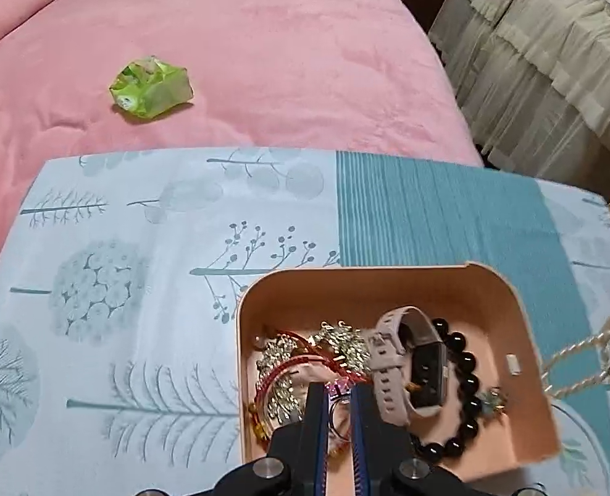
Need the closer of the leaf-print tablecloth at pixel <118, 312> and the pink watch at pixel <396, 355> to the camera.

pink watch

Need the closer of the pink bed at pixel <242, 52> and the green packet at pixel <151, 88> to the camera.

green packet

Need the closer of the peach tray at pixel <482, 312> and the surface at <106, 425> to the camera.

surface at <106, 425>

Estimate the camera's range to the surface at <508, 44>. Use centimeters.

115.2

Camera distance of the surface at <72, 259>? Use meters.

0.262

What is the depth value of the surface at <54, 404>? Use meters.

0.196

